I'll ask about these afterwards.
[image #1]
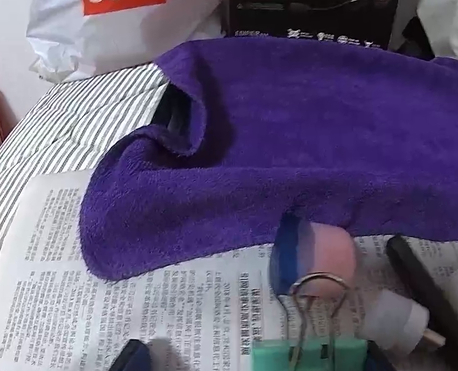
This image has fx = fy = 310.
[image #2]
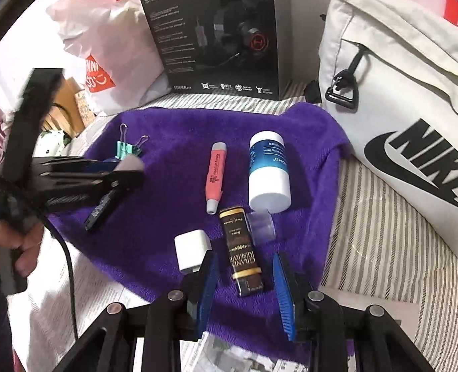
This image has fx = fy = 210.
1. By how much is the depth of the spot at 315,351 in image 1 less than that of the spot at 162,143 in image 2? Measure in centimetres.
18.7cm.
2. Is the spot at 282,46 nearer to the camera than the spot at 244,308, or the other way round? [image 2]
The spot at 244,308.
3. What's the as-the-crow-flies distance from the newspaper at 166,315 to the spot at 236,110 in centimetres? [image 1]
16.0cm.
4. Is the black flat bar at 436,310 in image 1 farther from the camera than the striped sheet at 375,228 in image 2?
Nope.
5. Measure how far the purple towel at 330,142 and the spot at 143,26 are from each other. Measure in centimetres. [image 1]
23.5cm.
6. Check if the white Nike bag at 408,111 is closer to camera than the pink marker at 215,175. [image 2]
Yep.
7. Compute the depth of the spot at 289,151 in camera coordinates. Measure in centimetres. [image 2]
21.1cm.
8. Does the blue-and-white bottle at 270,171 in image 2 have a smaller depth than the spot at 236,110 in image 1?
Yep.
